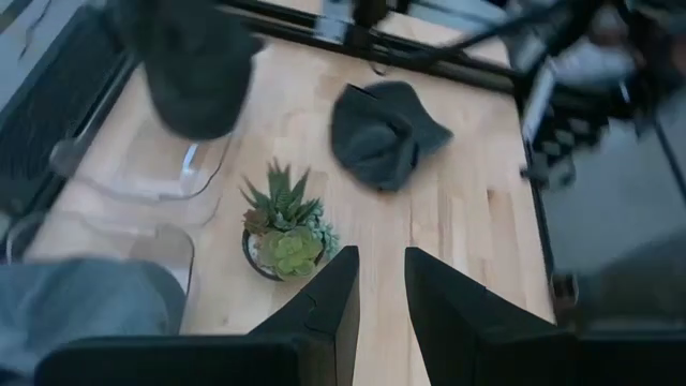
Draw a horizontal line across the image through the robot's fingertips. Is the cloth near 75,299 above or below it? below
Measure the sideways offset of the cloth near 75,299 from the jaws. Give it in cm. left: 22.4
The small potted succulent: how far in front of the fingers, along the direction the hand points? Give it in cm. 27.5
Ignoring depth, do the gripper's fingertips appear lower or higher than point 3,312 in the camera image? higher
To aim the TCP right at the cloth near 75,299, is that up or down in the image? down
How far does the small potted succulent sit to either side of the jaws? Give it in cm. left: 7.8
